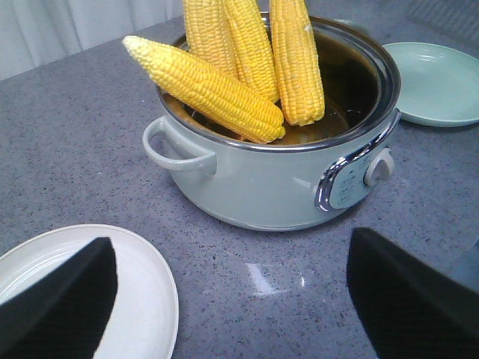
Q1. Side offset from my fingertips to the corn near <215, 93>?
A1. Left by 1.1 centimetres.

Q2. Need the left-right offset of the white plate near <142, 327> wrt the fingertips.
A2. Left by 7.5 centimetres.

Q3. What's the remaining forward stroke to the white plate near <142, 327>?
A3. Approximately 15.0 centimetres.

Q4. Robot, how far forward along the gripper's pointing direction is the corn near <215, 93> from your fingertips?
A4. Approximately 24.3 centimetres.

